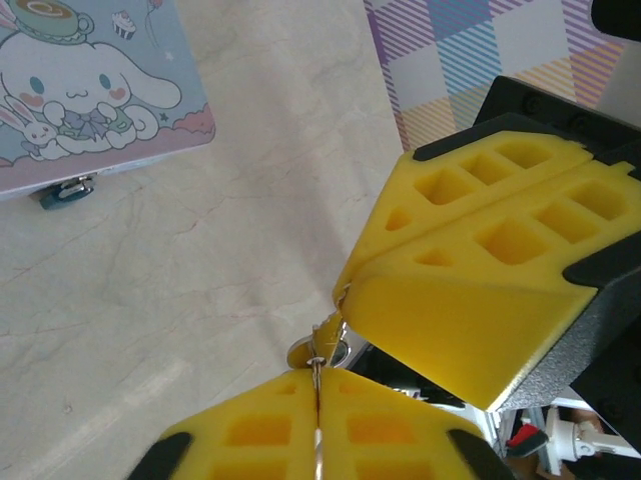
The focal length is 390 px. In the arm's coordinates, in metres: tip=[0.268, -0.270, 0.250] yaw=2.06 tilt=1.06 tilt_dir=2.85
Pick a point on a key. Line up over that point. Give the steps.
Key: pixel (331, 333)
Where the gripper would land: (318, 389)
Offset right in the image ≈ -0.005 m (as if seen from straight overhead; perspective puts the point's pixel right of the landing spot)
Offset up in the image ≈ 0.013 m
Image right, in the arm's axes = (cos(yaw), sin(yaw)) = (cos(2.06), sin(2.06)) = (-0.470, 0.883)
Image up, in the arm's axes = (-sin(yaw), cos(yaw)) = (-0.883, -0.470)
Move = offset right * image right + offset up * image up = -0.005 * (-0.470, 0.883) + 0.013 * (-0.883, -0.470) = (-0.009, -0.011) m
Goal = tip + move = (0.268, -0.270) + (-0.009, -0.011) = (0.259, -0.281) m
Distance to move = sqrt((-0.009)^2 + (-0.011)^2) = 0.014 m
Lined up already (within 0.02 m)? 0.014 < 0.02, so yes
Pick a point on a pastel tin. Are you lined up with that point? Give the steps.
Pastel tin: pixel (91, 81)
Where the gripper would land: (318, 389)
Offset right in the image ≈ -0.006 m
Offset up in the image ≈ 0.146 m
Image right, in the arm's axes = (cos(yaw), sin(yaw)) = (cos(2.06), sin(2.06)) = (-0.470, 0.883)
Image up, in the arm's axes = (-sin(yaw), cos(yaw)) = (-0.883, -0.470)
Move = offset right * image right + offset up * image up = -0.006 * (-0.470, 0.883) + 0.146 * (-0.883, -0.470) = (-0.126, -0.074) m
Goal = tip + move = (0.268, -0.270) + (-0.126, -0.074) = (0.142, -0.344) m
Distance to move = sqrt((-0.126)^2 + (-0.074)^2) = 0.146 m
Lined up (within 0.02 m)? 0.146 >= 0.02, so no
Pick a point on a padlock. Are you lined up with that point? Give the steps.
Padlock: pixel (66, 191)
Where the gripper would land: (318, 389)
Offset right in the image ≈ 0.003 m
Offset up in the image ≈ 0.095 m
Image right, in the arm's axes = (cos(yaw), sin(yaw)) = (cos(2.06), sin(2.06)) = (-0.470, 0.883)
Image up, in the arm's axes = (-sin(yaw), cos(yaw)) = (-0.883, -0.470)
Move = offset right * image right + offset up * image up = 0.003 * (-0.470, 0.883) + 0.095 * (-0.883, -0.470) = (-0.085, -0.042) m
Goal = tip + move = (0.268, -0.270) + (-0.085, -0.042) = (0.183, -0.312) m
Distance to move = sqrt((-0.085)^2 + (-0.042)^2) = 0.095 m
Lined up (within 0.02 m)? 0.095 >= 0.02, so no
